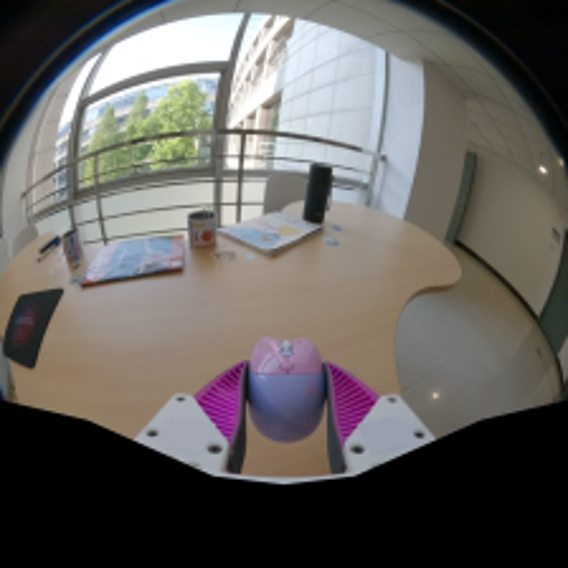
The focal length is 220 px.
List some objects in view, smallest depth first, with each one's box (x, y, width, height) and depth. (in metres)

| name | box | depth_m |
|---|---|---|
| colorful magazine | [81, 236, 104, 51] | 0.443 |
| printed can | [188, 210, 28, 38] | 0.488 |
| colorful magazine | [218, 213, 104, 41] | 0.641 |
| black cylindrical speaker | [304, 165, 28, 58] | 0.681 |
| white chair | [264, 172, 43, 41] | 1.416 |

